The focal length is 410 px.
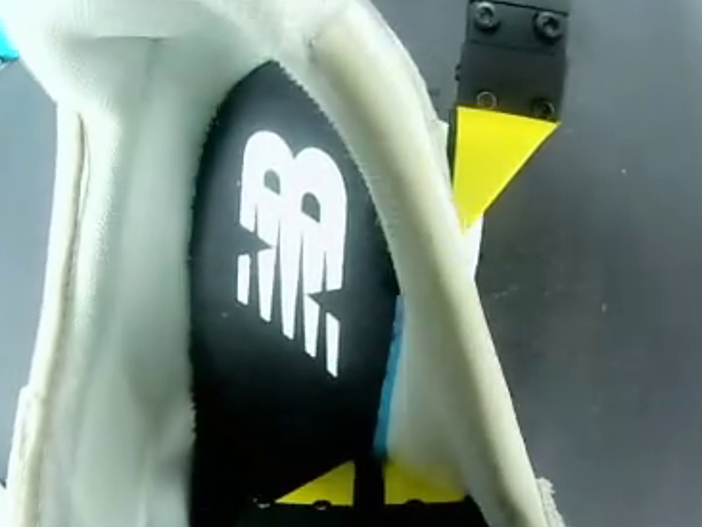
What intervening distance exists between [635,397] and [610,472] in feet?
0.094

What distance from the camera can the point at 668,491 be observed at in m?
0.098

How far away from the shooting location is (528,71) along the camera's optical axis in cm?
6.4

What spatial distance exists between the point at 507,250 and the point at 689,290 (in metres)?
0.070

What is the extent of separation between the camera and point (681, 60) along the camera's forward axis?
0.347 feet

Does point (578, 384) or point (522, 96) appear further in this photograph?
point (578, 384)

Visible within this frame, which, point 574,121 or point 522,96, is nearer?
point 522,96

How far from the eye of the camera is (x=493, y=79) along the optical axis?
2.61 inches

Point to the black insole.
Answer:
(286, 276)

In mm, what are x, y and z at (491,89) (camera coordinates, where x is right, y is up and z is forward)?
(25, 33, 67)

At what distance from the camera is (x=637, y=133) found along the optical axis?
4.37 inches

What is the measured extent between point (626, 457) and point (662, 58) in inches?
6.01

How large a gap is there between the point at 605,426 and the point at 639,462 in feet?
0.075

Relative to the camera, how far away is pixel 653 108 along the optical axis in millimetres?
109

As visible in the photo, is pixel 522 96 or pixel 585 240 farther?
pixel 585 240

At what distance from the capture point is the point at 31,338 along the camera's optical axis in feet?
0.594

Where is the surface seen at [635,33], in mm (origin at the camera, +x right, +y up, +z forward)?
(109, 96, 111)

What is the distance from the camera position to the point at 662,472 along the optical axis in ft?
0.327
